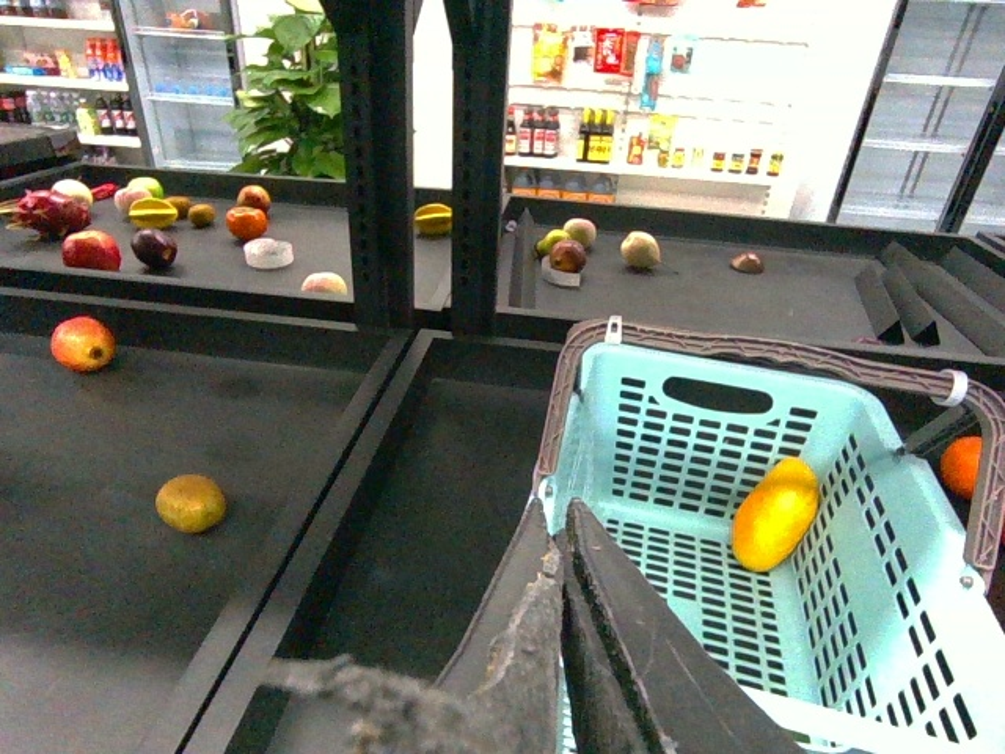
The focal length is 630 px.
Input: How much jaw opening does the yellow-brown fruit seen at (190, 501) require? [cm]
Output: roughly 7.3 cm
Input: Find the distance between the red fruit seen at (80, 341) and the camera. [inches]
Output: I'd say 35.0 in.
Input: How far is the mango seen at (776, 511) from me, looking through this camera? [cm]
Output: About 59.8 cm.
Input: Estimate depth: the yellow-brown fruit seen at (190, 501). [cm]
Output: 64.4 cm or so.
